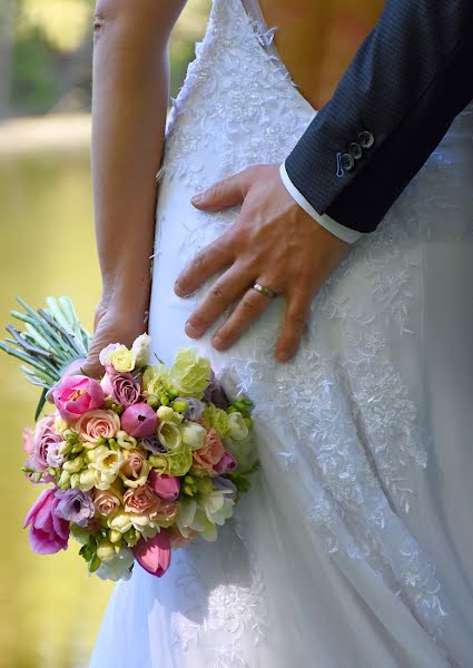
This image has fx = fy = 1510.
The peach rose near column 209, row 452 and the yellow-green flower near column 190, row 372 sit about 8 cm from each other.
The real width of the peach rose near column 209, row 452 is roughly 4 cm.
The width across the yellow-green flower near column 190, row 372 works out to 5 cm.
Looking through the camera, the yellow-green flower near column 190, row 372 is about 145 cm away.
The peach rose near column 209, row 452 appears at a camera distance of 146 cm.
